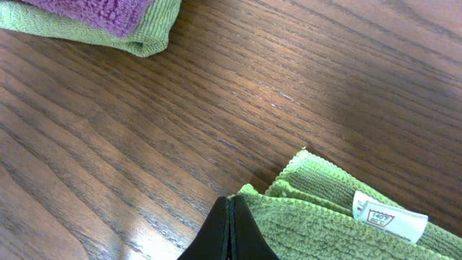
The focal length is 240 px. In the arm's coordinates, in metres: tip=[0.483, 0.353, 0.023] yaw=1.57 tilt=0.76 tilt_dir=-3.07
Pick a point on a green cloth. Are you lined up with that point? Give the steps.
Green cloth: pixel (310, 228)
Where the gripper would land, going straight down: (232, 214)
Offset right in the image ≈ 0.037 m
Offset up in the image ≈ -0.006 m
Image right, in the arm's axes = (cos(yaw), sin(yaw)) = (cos(1.57), sin(1.57)) = (0.001, 1.000)
Image up, in the arm's axes = (-sin(yaw), cos(yaw)) = (-1.000, 0.001)
Move = offset right · image right + offset up · image up = 0.037 · (0.001, 1.000) + (-0.006) · (-1.000, 0.001) = (0.006, 0.037) m
Goal = tip + move = (0.483, 0.353) + (0.006, 0.037) = (0.489, 0.390) m
Length of the move = √(0.006² + 0.037²) = 0.037 m
Lined up (within 0.02 m)? 0.037 ≥ 0.02, so no
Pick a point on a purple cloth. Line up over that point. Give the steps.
Purple cloth: pixel (114, 15)
Where the gripper would land, going straight down: (232, 214)
Offset right in the image ≈ -0.051 m
Offset up in the image ≈ 0.085 m
Image right, in the arm's axes = (cos(yaw), sin(yaw)) = (cos(1.57), sin(1.57)) = (0.001, 1.000)
Image up, in the arm's axes = (-sin(yaw), cos(yaw)) = (-1.000, 0.001)
Move = offset right · image right + offset up · image up = -0.051 · (0.001, 1.000) + 0.085 · (-1.000, 0.001) = (-0.085, -0.051) m
Goal = tip + move = (0.483, 0.353) + (-0.085, -0.051) = (0.398, 0.302) m
Length of the move = √((-0.085)² + (-0.051)²) = 0.099 m
Lined up before the move (within 0.02 m)? 0.099 ≥ 0.02, so no
